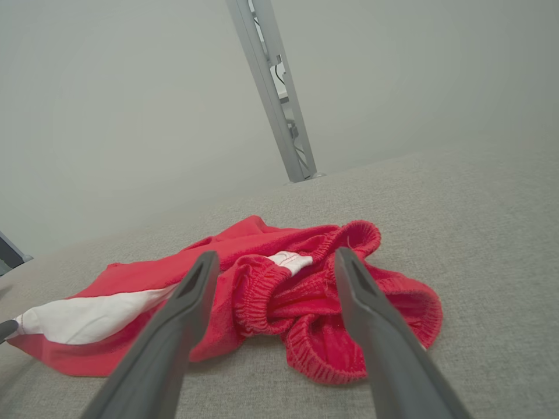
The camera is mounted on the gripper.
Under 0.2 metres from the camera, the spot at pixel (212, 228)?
no
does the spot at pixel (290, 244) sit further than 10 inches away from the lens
no
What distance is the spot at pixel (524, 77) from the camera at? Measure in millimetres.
Somewhere near 509 millimetres.
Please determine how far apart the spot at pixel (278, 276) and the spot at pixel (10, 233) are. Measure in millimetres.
About 1081 millimetres.
